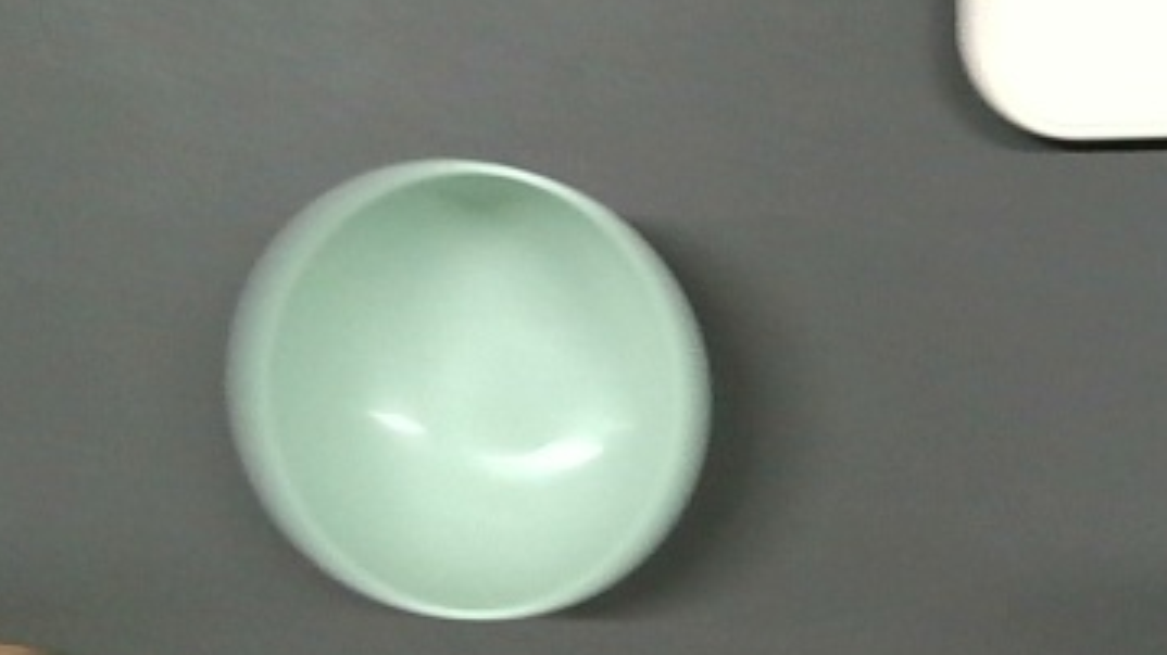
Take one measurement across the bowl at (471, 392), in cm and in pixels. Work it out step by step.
Physical size ~ 13.6 cm
Edges: (469, 161), (469, 620)
Apparent size = 620 - 161 = 459 px
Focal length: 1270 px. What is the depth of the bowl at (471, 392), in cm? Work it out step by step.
Depth = focal length * physical size / apparent size = 1270 * 13.6 / 459 = 37.6 cm
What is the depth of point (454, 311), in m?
0.41
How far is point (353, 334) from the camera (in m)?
0.40
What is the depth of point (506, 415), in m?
0.42
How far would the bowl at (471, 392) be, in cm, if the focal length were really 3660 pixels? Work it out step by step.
Depth = focal length * physical size / apparent size = 3660 * 13.6 / 459 = 108.4 cm
